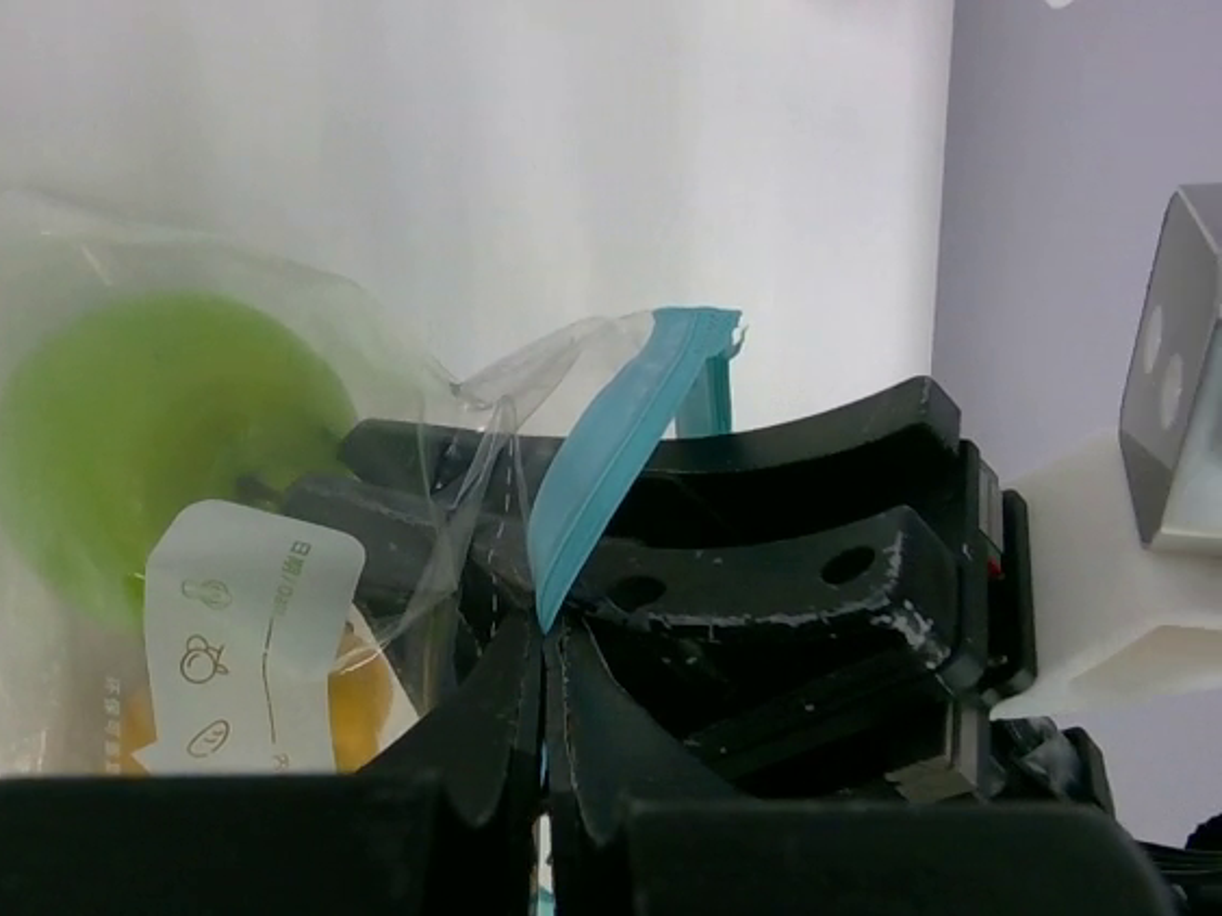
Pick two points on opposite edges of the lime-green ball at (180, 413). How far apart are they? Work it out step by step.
Actual span: about 9.4 cm
Endpoints: (13, 540), (290, 331)
Span in pixels = sqrt((290 - 13)^2 + (540 - 331)^2) = 347 px
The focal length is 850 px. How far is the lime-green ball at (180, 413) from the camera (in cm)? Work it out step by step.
Distance from the camera = focal length * actual span / span in pixels = 850 * 9.4 / 347 = 23.0 cm
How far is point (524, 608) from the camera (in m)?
0.141
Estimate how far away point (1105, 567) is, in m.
0.120
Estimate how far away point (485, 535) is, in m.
0.149
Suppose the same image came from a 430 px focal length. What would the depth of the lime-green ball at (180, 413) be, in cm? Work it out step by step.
Distance from the camera = focal length * actual span / span in pixels = 430 * 9.4 / 347 = 11.6 cm
